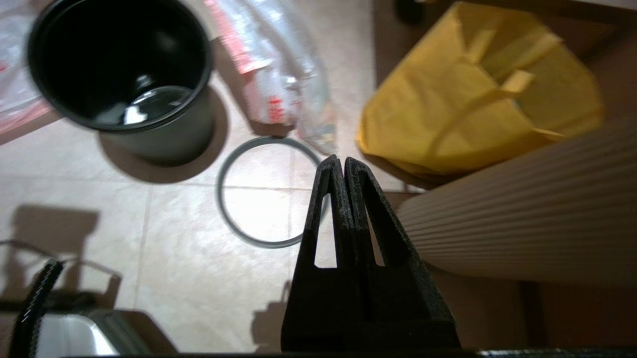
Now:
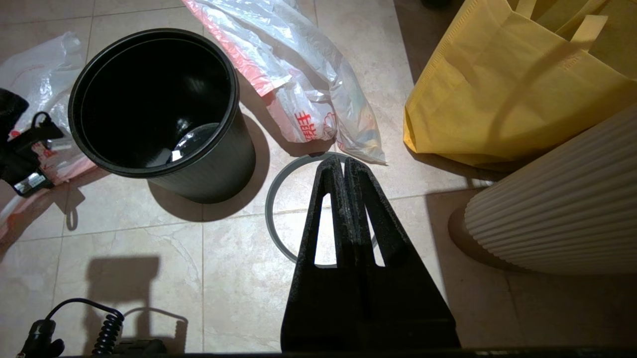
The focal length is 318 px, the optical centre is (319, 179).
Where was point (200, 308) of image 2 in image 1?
[137, 266]
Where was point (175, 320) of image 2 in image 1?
[108, 276]
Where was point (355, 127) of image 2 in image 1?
[316, 118]
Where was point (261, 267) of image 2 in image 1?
[204, 235]
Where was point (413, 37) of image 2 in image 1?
[382, 45]
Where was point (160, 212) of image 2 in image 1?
[106, 167]
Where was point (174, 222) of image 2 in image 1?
[120, 179]
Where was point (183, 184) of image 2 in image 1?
[140, 144]
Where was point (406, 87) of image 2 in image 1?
[367, 91]
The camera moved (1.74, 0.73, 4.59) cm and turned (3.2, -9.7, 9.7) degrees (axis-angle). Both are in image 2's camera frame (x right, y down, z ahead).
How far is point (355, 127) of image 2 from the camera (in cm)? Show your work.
In image 1: (316, 118)
Lens distortion: small
Corrected for the turn = (316, 118) rotated by (-3.2, 9.7, -9.7) degrees = (361, 132)
Disparity in x = 361 − 355 = 6 px, too small to triangulate
Depth by eye ≈ 64.4 cm
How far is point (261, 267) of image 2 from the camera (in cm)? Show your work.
In image 1: (204, 235)
Lens distortion: small
Corrected for the turn = (204, 235) rotated by (-3.2, 9.7, -9.7) degrees = (273, 264)
Disparity in x = 273 − 261 = 12 px
Pixels from centre = 273 − 319 = -46 px
Depth = (focal length × move right − pixels from centre × move ahead) / disparity = (318 × 1.74 − (-46) × 4.59) / 12 = (553.32 − (-211.14)) / 12 = 764.46 / 12 = 63.7 cm
